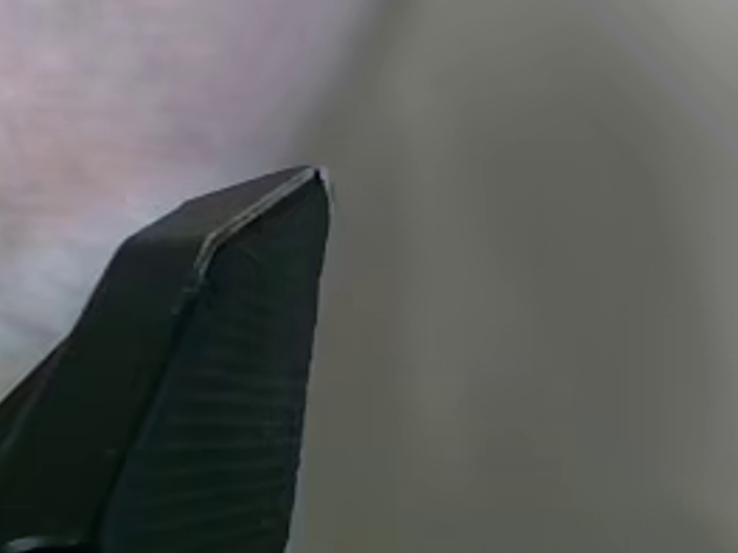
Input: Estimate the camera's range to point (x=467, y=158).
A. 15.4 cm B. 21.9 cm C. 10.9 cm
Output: A. 15.4 cm
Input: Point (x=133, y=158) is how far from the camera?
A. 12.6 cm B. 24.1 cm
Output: A. 12.6 cm
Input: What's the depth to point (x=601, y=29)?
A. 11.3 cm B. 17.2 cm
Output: B. 17.2 cm
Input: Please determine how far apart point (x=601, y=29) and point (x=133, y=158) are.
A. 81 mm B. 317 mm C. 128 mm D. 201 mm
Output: A. 81 mm
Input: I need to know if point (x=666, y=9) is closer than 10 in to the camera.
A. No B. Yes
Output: B. Yes
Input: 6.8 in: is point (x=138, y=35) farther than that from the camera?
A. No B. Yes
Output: A. No
